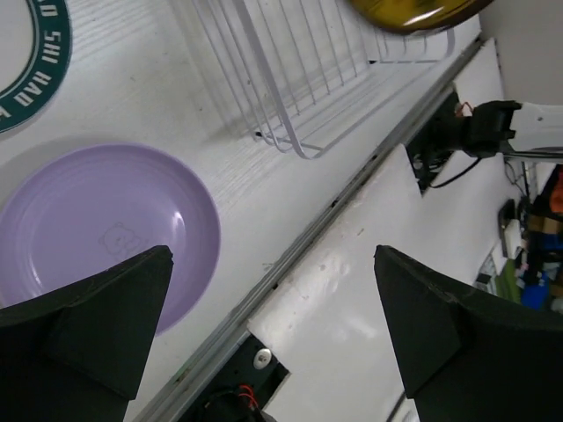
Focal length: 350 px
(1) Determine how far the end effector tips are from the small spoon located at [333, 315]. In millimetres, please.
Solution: Not in the image.
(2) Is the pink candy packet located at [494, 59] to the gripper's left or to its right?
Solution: Not visible.
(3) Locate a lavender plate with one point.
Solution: [98, 229]
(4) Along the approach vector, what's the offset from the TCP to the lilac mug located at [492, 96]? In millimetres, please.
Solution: No lilac mug in this image.
